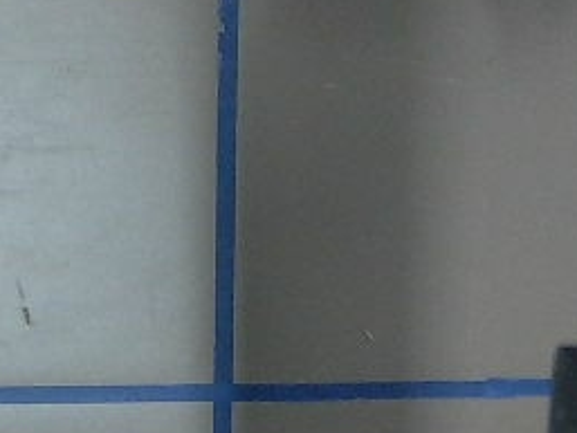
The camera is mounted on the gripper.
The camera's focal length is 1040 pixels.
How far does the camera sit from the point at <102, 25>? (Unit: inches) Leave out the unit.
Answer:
19.0
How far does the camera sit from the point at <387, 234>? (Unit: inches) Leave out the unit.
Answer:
20.8
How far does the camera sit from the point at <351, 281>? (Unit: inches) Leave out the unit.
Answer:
20.9
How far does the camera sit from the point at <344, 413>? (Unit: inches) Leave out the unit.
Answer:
21.5
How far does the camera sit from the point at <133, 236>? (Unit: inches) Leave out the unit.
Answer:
20.1
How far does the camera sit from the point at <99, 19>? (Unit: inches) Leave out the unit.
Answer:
19.0
